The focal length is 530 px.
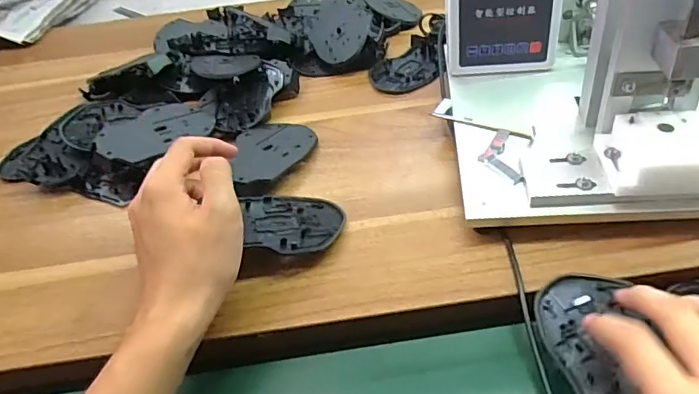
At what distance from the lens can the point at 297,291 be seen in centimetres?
40.1

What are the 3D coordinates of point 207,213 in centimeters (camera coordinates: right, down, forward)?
(-9.1, 1.0, 35.0)

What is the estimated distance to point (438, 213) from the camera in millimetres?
437

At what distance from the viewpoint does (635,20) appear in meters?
0.35

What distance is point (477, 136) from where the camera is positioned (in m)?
0.46

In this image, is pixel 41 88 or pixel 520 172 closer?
pixel 520 172

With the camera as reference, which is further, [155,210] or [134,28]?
[134,28]

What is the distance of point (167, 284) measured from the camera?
1.125 feet

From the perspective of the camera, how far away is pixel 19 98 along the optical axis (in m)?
0.69

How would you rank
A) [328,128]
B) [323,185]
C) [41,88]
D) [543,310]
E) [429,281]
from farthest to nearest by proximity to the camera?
[41,88], [328,128], [323,185], [429,281], [543,310]

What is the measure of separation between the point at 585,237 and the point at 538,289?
63 mm

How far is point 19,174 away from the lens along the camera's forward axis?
1.713 ft

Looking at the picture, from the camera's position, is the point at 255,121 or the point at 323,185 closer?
the point at 323,185

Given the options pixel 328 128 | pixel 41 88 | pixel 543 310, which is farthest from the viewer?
pixel 41 88

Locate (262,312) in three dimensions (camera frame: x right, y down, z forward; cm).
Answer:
(-6.2, 8.2, 38.9)

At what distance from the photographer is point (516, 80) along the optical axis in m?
0.53

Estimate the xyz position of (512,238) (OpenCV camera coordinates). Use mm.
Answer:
(126, 32, 400)

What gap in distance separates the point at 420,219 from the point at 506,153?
92 millimetres

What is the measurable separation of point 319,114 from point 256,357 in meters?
0.27

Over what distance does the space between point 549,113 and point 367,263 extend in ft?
0.72

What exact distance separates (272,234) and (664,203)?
11.47 inches

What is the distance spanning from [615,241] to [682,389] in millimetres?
163

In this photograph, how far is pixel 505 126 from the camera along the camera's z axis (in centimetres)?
46.4
